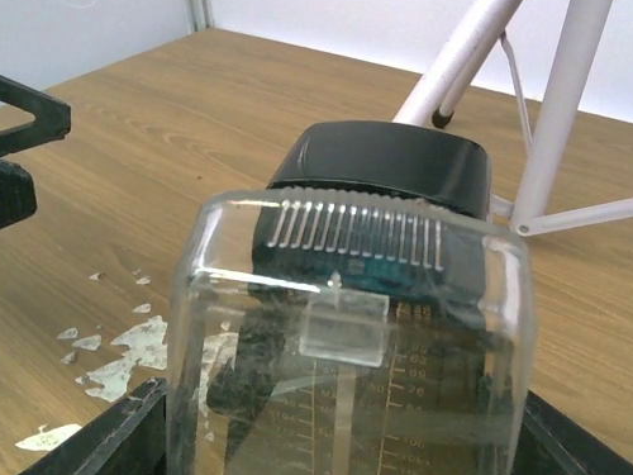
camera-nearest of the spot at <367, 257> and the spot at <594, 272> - the spot at <367, 257>
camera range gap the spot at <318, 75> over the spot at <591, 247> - 27 cm
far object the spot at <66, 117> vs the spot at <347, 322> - the spot at <66, 117>
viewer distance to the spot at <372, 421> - 7 cm
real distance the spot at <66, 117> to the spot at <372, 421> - 23 cm
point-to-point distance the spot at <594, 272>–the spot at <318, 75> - 42 cm
